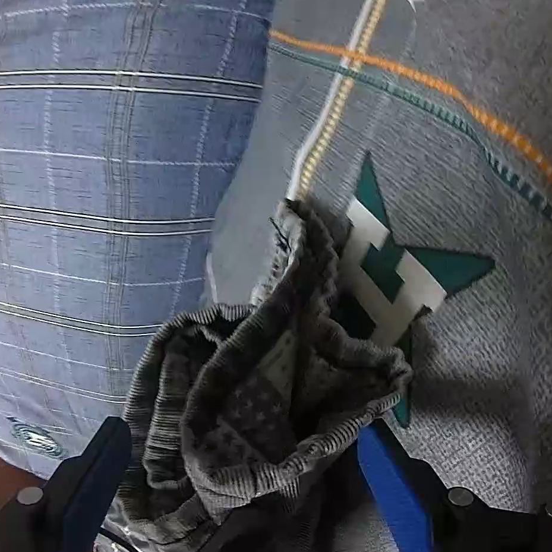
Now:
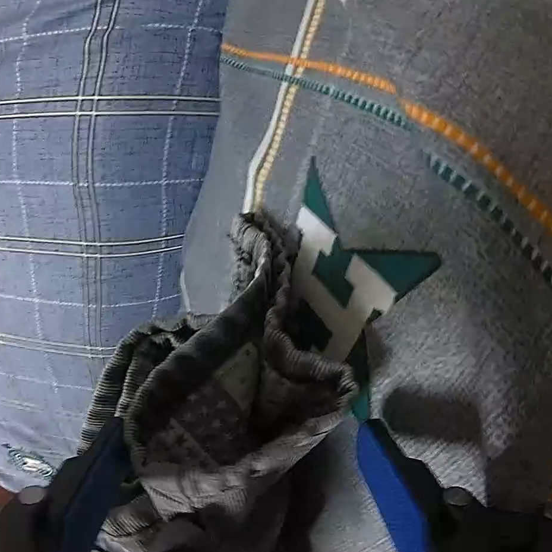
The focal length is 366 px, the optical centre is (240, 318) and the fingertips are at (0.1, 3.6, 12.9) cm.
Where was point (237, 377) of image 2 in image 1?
[278, 367]
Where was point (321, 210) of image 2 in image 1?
[373, 204]
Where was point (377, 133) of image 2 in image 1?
[438, 134]
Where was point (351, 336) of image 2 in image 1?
[397, 330]
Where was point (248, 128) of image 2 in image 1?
[295, 116]
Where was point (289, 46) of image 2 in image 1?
[345, 39]
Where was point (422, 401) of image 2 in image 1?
[465, 398]
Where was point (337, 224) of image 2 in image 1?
[390, 219]
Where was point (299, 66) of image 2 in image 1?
[357, 60]
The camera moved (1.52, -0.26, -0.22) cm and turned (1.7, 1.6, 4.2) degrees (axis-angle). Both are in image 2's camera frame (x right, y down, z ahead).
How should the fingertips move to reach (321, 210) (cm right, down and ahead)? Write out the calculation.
Same point in image 1: (373, 204)
Lens distortion: too large to triangulate
Depth by eye: about 15.2 cm
Right of the camera: about 3.5 cm
Down from the camera: about -4.7 cm
Offset = (right, down, depth) - fingertips = (3.5, -4.7, 15.2) - (0.1, 3.6, 12.9) = (3.4, -8.3, 2.3) cm
Is that point where the fingertips would close? no
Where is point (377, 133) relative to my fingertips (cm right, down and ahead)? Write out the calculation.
Same point in image 1: (438, 134)
Lens distortion: too large to triangulate
Depth by eye: about 11.1 cm
Right of the camera: about 4.9 cm
Down from the camera: about -6.5 cm
Offset = (right, down, depth) - fingertips = (4.9, -6.5, 11.1) - (0.1, 3.6, 12.9) = (4.8, -10.1, -1.8) cm
Is that point where the fingertips would close? no
